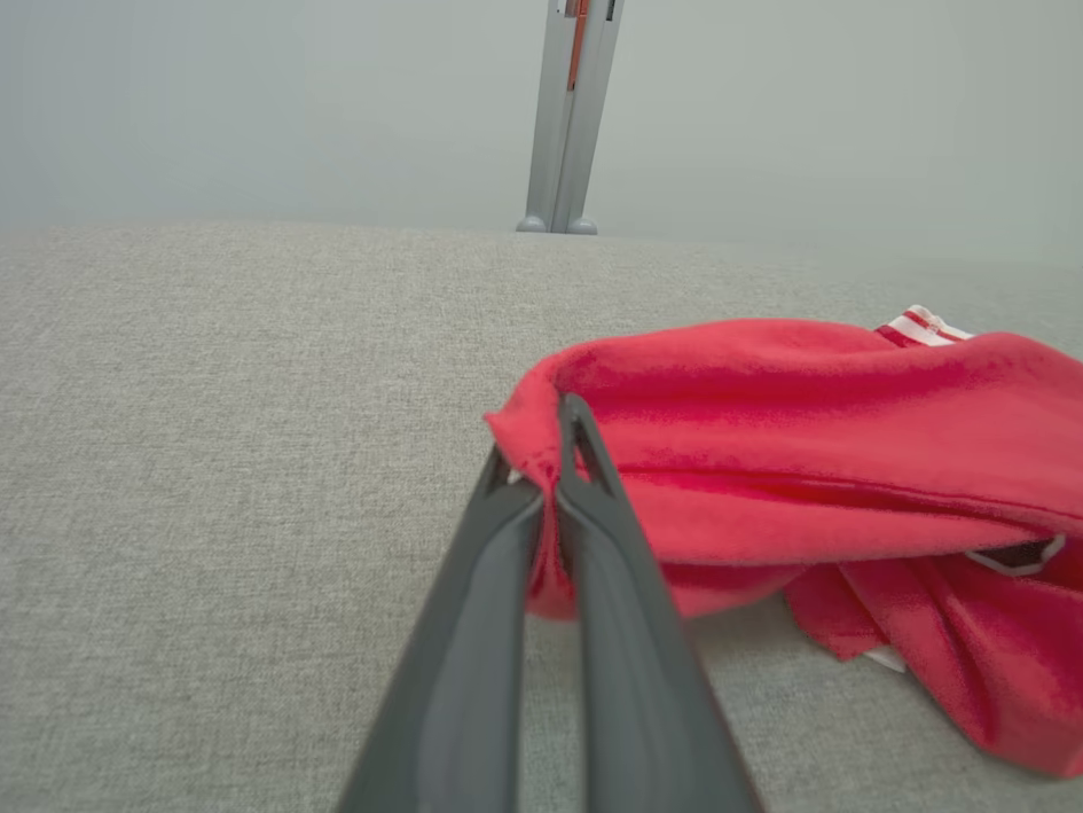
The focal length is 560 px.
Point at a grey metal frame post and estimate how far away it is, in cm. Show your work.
Position in the image: (567, 109)
Edge pixels: (537, 105), (602, 113)
Size in pixels = sqrt((602 - 537)^2 + (113 - 105)^2) = 65 px
True size: about 7.7 cm
Distance = focal length * true size / size in pixels = 560 * 7.7 / 65 = 66.3 cm
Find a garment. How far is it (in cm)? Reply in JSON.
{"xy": [842, 455], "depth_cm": 14.2}
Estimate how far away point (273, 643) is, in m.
0.150
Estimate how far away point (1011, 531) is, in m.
0.136
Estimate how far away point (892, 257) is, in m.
0.436
